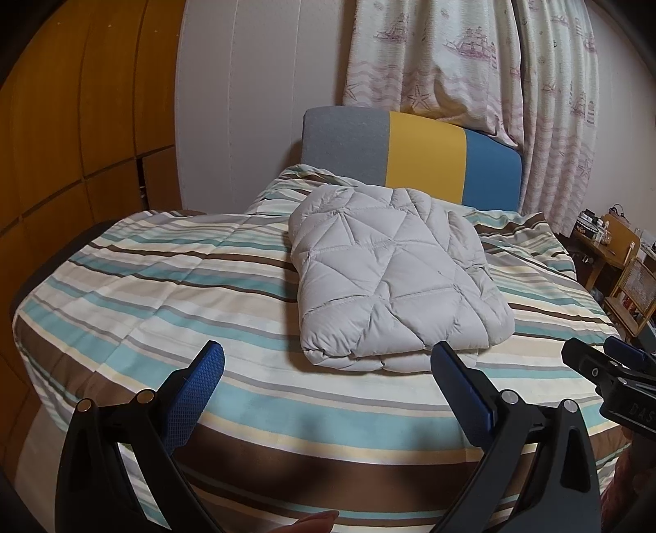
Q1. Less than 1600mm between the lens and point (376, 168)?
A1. Yes.

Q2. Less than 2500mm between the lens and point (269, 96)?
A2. Yes.

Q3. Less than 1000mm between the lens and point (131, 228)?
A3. Yes.

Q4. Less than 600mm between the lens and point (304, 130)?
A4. No.

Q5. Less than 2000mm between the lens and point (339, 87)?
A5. Yes.

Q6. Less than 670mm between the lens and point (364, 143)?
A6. No.

